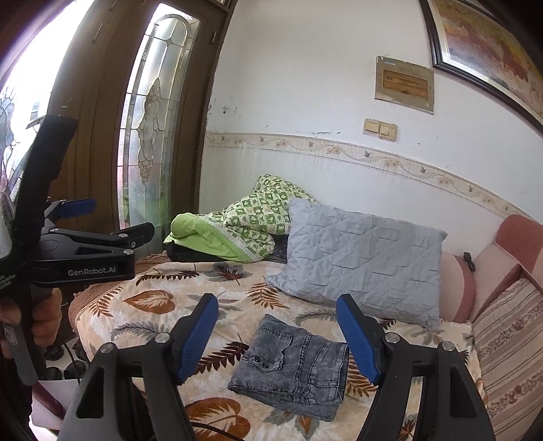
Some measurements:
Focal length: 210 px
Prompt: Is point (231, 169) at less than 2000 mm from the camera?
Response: Yep

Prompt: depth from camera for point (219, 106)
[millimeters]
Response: 1168 mm

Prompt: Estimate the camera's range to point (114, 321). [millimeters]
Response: 414 mm

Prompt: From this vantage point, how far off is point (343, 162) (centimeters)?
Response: 97.3 cm

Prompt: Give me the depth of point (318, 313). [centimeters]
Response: 63.9 cm

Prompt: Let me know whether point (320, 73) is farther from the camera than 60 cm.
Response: Yep

